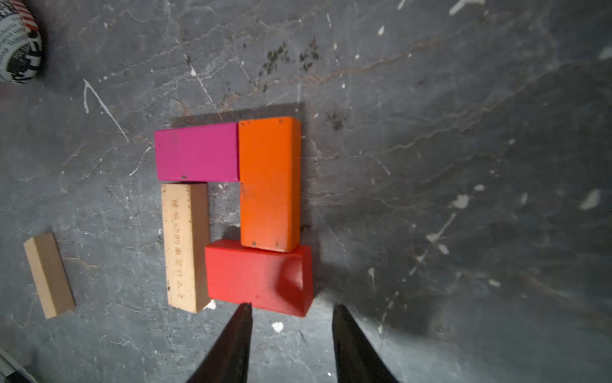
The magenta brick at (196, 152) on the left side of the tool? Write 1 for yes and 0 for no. 1
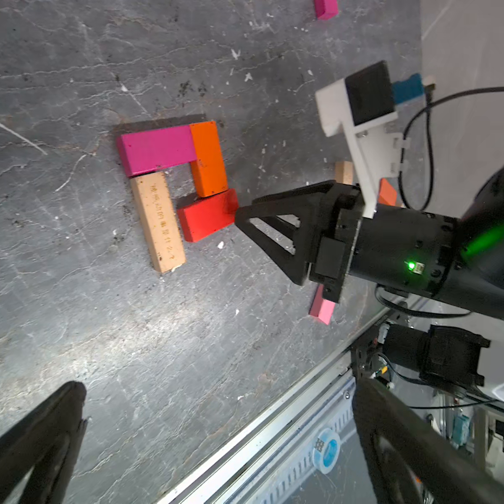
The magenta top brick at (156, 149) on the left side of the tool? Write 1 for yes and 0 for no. 1
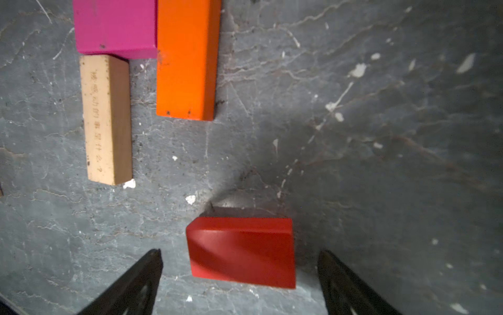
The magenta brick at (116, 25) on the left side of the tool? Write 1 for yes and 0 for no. 1
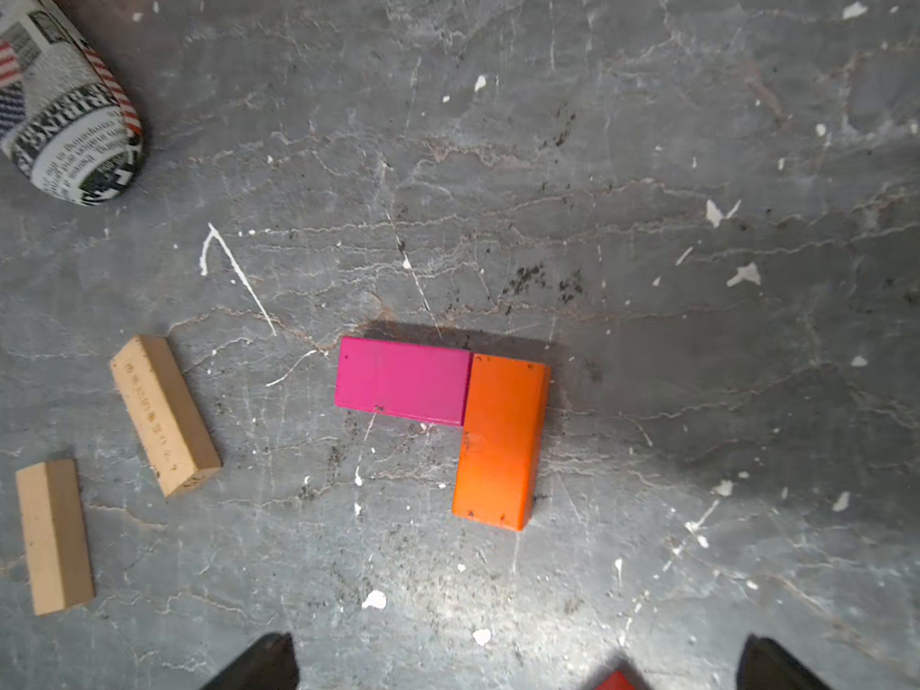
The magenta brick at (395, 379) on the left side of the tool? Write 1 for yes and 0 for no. 1
